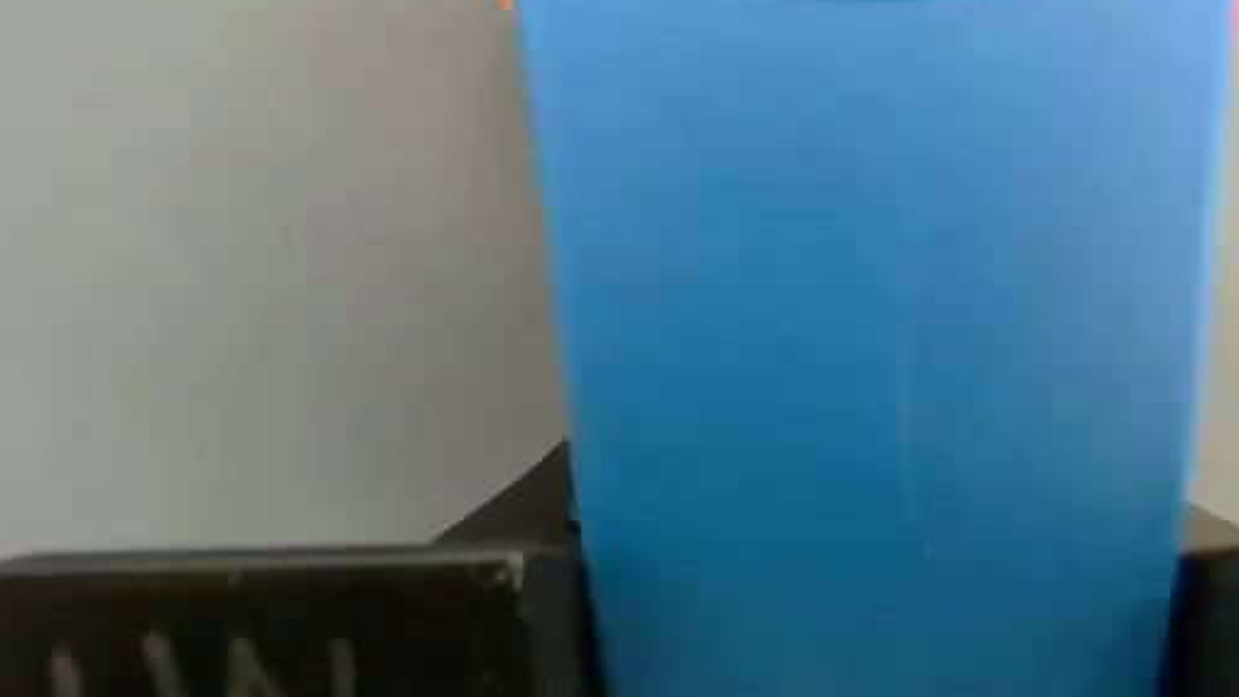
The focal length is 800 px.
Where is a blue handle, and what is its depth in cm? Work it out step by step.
Pixel: (874, 256)
Edge pixels: (553, 255), (1210, 255)
Size in pixels = 1210 - 553 = 657 px
Physical size: about 4.5 cm
Depth = focal length * physical size / size in pixels = 800 * 4.5 / 657 = 5.5 cm
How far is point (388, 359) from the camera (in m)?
0.122
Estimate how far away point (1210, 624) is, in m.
0.041
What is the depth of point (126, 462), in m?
0.120
